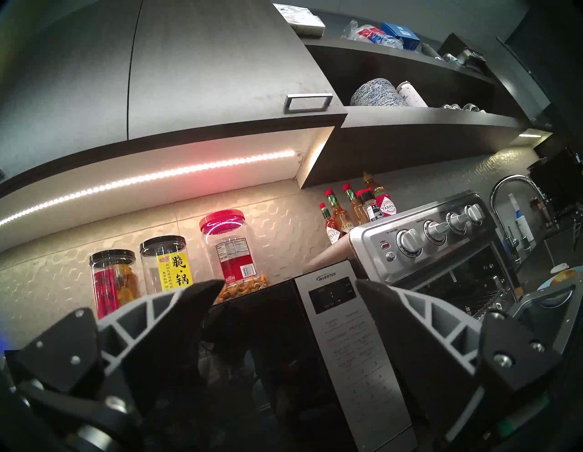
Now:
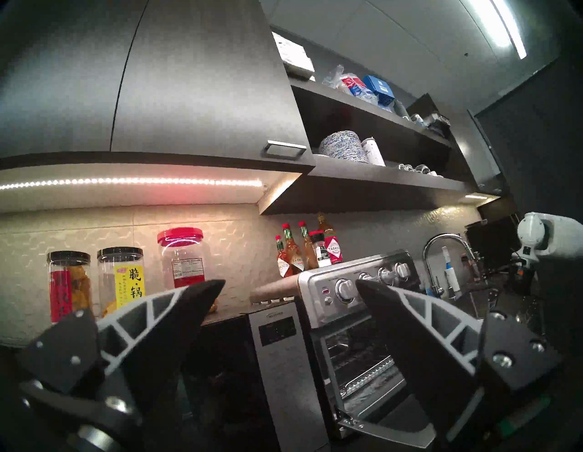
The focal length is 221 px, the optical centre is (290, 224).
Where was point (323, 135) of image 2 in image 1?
[352, 91]
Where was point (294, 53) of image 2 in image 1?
[299, 15]
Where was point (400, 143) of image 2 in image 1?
[438, 88]
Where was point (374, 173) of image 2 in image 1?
[418, 116]
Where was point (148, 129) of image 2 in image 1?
[161, 112]
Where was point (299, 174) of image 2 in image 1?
[331, 128]
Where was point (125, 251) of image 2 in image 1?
[166, 240]
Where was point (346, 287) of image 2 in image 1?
[410, 237]
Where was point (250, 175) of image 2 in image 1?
[279, 144]
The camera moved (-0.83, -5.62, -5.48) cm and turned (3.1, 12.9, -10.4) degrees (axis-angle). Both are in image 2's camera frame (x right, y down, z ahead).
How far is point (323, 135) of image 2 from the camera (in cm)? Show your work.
In image 1: (352, 91)
Lens distortion: too large to triangulate
Depth ~ 105.7 cm
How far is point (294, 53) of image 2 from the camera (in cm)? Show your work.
In image 1: (299, 15)
Lens distortion: too large to triangulate
Depth ~ 77.9 cm
